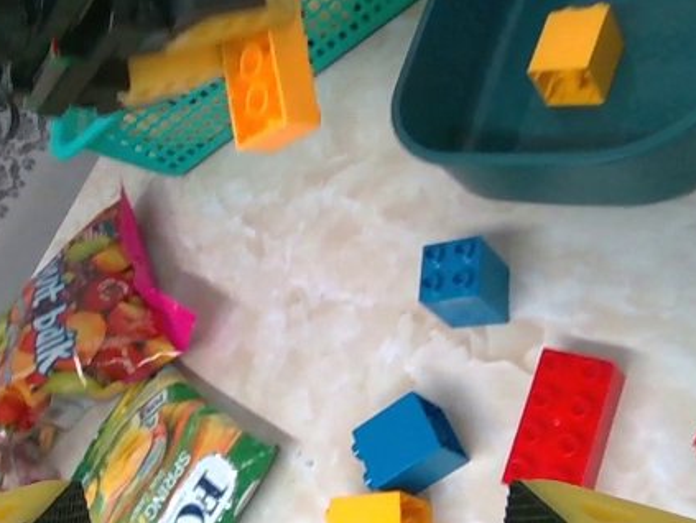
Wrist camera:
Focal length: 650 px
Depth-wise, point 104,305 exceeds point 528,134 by 7.6 centimeters.
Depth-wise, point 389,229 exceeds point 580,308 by 8.9 centimeters.
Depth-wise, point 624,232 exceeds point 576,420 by 4.5 centimeters.
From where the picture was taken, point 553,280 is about 33.1 centimeters away.
